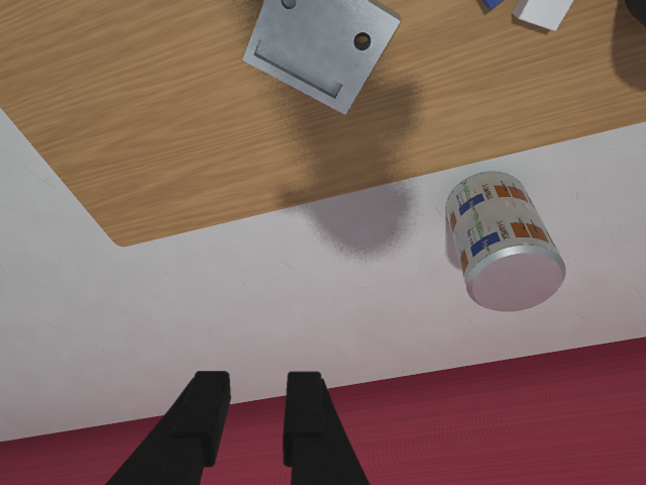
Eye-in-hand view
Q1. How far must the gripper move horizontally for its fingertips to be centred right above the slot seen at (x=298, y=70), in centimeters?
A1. 3.5

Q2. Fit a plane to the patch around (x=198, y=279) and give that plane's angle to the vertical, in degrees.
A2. 90

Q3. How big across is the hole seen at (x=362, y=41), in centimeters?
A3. 1.2

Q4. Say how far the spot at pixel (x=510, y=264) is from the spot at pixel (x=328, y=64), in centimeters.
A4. 20.3

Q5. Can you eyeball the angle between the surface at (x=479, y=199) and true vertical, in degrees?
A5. 0

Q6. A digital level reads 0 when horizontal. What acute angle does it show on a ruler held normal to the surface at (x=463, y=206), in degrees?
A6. 0

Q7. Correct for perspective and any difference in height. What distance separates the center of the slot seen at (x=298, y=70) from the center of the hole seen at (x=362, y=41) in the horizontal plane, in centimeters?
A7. 5.2

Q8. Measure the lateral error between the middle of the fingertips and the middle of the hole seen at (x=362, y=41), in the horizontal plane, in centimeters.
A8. 2.6

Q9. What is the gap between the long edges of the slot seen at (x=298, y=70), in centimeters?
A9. 1.3

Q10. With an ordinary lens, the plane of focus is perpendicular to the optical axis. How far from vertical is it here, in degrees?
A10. 49

